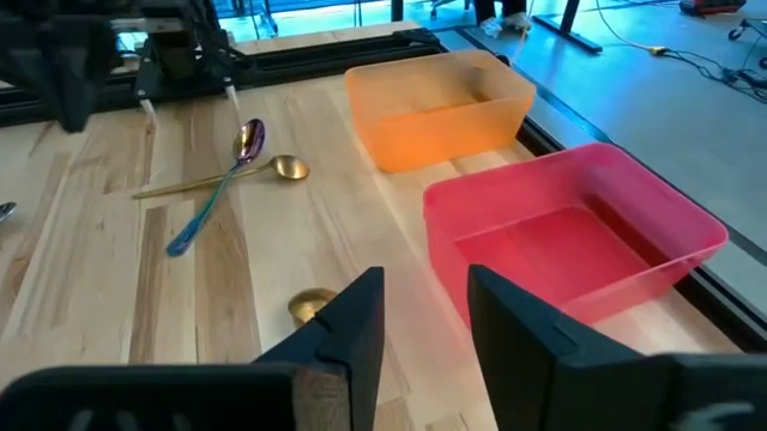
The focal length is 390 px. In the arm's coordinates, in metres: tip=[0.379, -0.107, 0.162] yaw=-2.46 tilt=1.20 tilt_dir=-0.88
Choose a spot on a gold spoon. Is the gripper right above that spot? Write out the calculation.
Gold spoon: at (307, 303)
Going straight down, the gripper lands: below the picture
Error right in the picture ≈ -0.074 m
Error up in the picture ≈ 0.105 m
Picture right, in the arm's axes = (cos(yaw), sin(yaw)) = (cos(-2.46), sin(-2.46)) = (-0.777, -0.630)
Picture up, in the arm's axes = (-sin(yaw), cos(yaw)) = (0.630, -0.777)
Move = error right × picture right + error up × picture up = -0.074 × (-0.777, -0.630) + 0.105 × (0.630, -0.777) = (0.124, -0.035) m
Goal = tip + move = (0.379, -0.107) + (0.124, -0.035) = (0.503, -0.142) m
Distance to move = √(0.124² + (-0.035)²) = 0.129 m
Lined up (within 0.02 m)? 0.129 ≥ 0.02, so no
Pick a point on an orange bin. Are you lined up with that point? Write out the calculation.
Orange bin: at (433, 126)
Going straight down, the gripper lands: below the picture
Error right in the picture ≈ 0.030 m
Error up in the picture ≈ 0.283 m
Picture right, in the arm's axes = (cos(yaw), sin(yaw)) = (cos(-2.46), sin(-2.46)) = (-0.777, -0.630)
Picture up, in the arm's axes = (-sin(yaw), cos(yaw)) = (0.630, -0.777)
Move = error right × picture right + error up × picture up = 0.030 × (-0.777, -0.630) + 0.283 × (0.630, -0.777) = (0.155, -0.239) m
Goal = tip + move = (0.379, -0.107) + (0.155, -0.239) = (0.534, -0.346) m
Distance to move = √(0.155² + (-0.239)²) = 0.285 m
Lined up (within 0.02 m)? 0.285 ≥ 0.02, so no
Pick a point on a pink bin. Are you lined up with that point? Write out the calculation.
Pink bin: at (571, 220)
Going straight down, the gripper lands: below the picture
Error right in the picture ≈ 0.155 m
Error up in the picture ≈ 0.199 m
Picture right, in the arm's axes = (cos(yaw), sin(yaw)) = (cos(-2.46), sin(-2.46)) = (-0.777, -0.630)
Picture up, in the arm's axes = (-sin(yaw), cos(yaw)) = (0.630, -0.777)
Move = error right × picture right + error up × picture up = 0.155 × (-0.777, -0.630) + 0.199 × (0.630, -0.777) = (0.005, -0.252) m
Goal = tip + move = (0.379, -0.107) + (0.005, -0.252) = (0.384, -0.359) m
Distance to move = √(0.005² + (-0.252)²) = 0.252 m
Lined up (within 0.02 m)? 0.252 ≥ 0.02, so no
